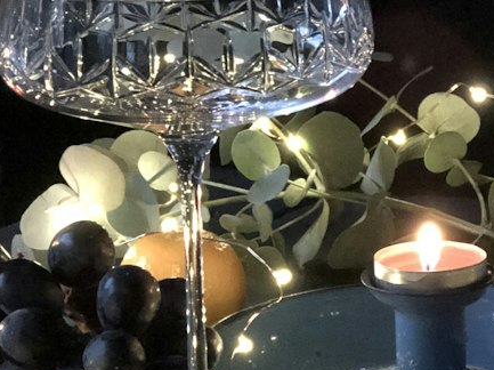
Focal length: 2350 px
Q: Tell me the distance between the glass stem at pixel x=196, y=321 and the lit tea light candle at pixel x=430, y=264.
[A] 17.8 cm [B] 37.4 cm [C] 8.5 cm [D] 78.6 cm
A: C
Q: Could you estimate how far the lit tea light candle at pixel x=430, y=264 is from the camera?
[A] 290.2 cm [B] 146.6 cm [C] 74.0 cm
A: C
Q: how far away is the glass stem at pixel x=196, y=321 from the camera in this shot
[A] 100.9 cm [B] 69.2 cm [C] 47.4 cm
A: B
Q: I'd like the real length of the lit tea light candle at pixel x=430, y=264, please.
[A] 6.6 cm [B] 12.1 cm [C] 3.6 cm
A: C
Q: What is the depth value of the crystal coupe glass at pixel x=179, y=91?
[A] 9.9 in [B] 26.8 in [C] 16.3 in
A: B
